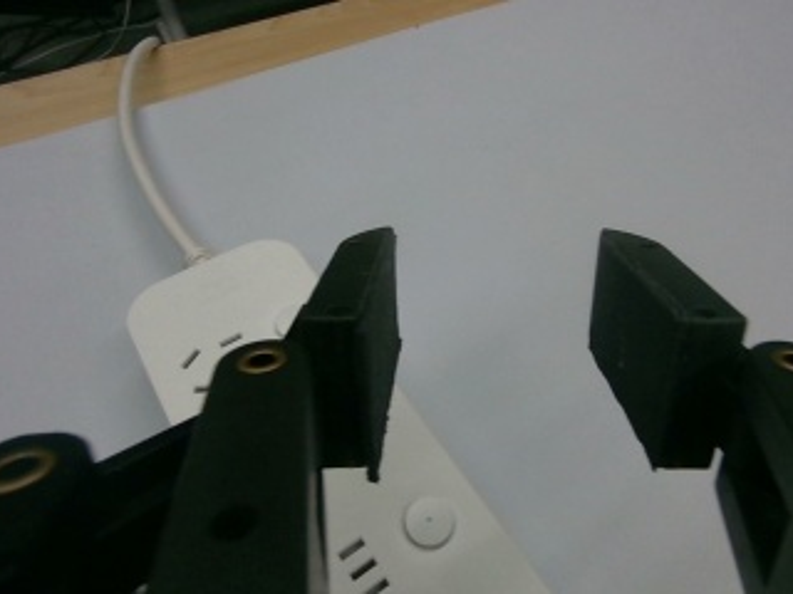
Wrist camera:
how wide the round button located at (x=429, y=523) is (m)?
Around 0.015 m.
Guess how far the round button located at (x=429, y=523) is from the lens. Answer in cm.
Around 15.4 cm.
